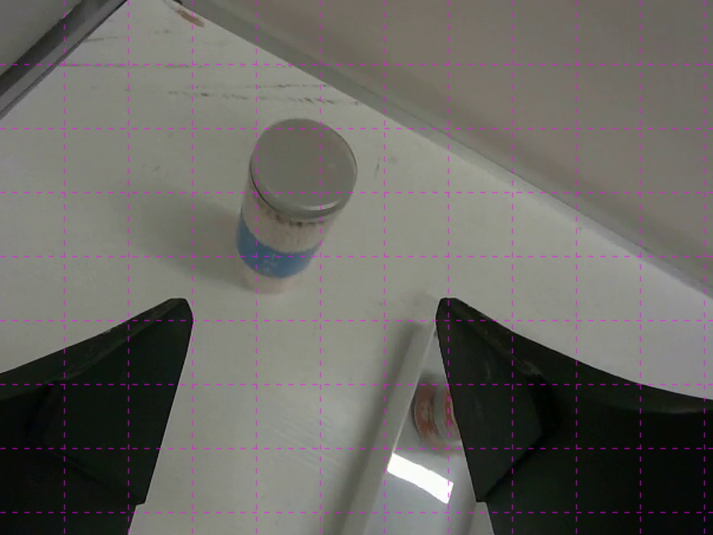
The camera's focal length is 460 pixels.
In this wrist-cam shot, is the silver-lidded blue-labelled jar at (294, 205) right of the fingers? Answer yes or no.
No.
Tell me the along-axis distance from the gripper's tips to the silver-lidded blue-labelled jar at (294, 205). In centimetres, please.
About 9cm.
